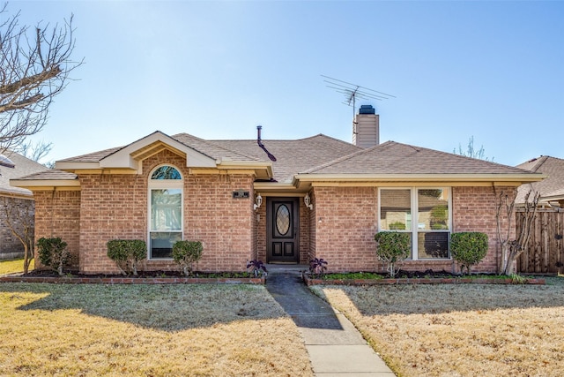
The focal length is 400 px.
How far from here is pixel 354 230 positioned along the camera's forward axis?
10094 millimetres

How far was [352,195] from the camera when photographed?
10141 mm

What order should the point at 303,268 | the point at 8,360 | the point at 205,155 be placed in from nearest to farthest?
the point at 8,360, the point at 205,155, the point at 303,268

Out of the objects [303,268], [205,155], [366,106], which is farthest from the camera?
[366,106]

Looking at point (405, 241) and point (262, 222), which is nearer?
point (405, 241)

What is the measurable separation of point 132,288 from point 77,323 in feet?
8.91

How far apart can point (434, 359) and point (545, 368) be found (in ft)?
3.63

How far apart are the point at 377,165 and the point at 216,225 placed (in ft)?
14.2

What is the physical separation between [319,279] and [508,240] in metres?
4.90

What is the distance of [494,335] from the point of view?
527cm

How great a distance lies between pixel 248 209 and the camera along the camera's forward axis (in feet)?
32.3

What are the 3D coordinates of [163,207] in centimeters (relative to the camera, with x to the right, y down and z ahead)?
(-298, 49, 1008)

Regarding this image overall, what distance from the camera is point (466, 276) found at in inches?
373

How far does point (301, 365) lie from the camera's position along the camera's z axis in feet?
14.3

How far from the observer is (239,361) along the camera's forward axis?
4.39 meters

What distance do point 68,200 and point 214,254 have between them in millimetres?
4391

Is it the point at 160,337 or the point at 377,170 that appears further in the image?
the point at 377,170

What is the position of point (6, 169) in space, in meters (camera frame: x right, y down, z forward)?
(-12.10, -0.85, 17.59)

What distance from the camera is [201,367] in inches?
166

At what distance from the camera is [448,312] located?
6.49 metres

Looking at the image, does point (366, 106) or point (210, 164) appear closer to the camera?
point (210, 164)

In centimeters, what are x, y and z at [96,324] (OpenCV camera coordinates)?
(-263, 192, 567)

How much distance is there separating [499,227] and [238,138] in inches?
453
